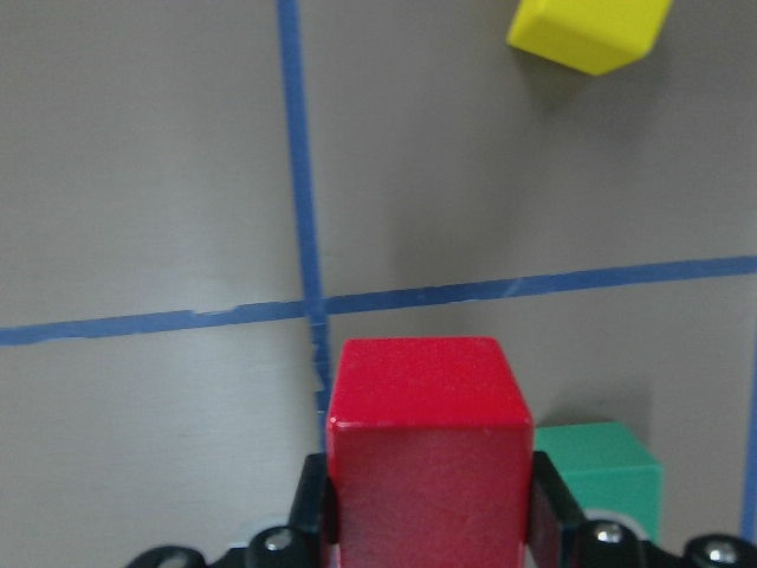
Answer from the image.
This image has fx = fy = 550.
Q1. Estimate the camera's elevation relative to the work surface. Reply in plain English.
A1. The camera is at 28.0 centimeters.

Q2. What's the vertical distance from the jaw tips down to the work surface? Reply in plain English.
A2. The tips are 13.5 centimeters up.

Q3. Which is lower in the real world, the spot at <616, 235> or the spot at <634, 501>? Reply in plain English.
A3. The spot at <616, 235> is lower.

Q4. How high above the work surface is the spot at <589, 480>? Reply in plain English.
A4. Its height is 5.0 centimeters.

